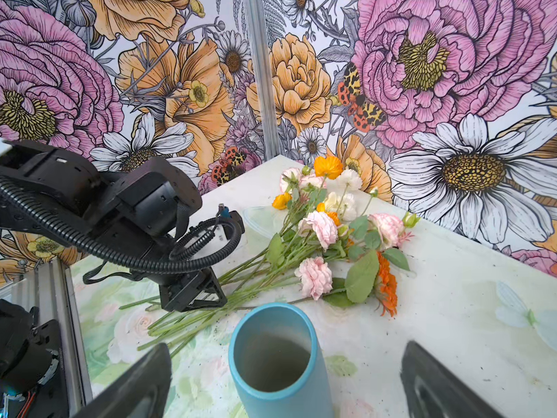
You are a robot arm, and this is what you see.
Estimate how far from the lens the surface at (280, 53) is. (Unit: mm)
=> The surface at (280, 53) is at a depth of 729 mm.
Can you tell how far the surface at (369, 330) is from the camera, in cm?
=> The surface at (369, 330) is at a depth of 38.4 cm.
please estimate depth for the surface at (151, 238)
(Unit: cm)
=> From the viewpoint of this photo, the surface at (151, 238) is 29.0 cm away.
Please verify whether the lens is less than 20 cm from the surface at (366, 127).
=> No
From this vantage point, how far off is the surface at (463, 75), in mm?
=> The surface at (463, 75) sits 418 mm from the camera.
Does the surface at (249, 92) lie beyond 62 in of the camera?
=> No
